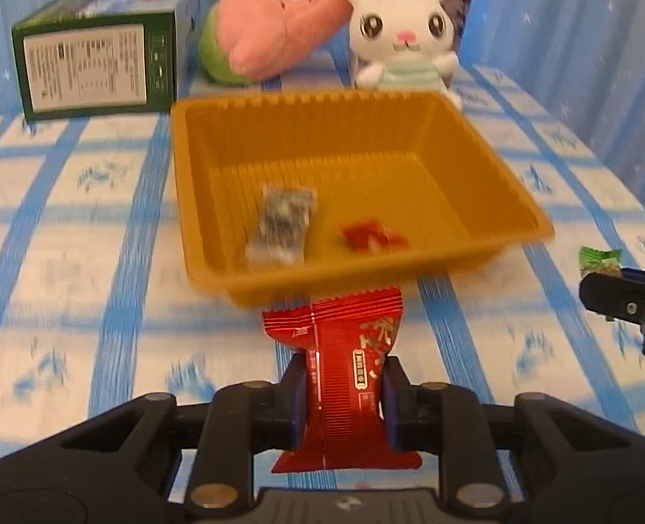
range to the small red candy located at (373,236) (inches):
14.0
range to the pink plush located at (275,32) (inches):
19.4
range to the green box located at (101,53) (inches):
16.6
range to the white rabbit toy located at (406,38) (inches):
17.9
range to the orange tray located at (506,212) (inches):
14.1
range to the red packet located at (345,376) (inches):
5.4
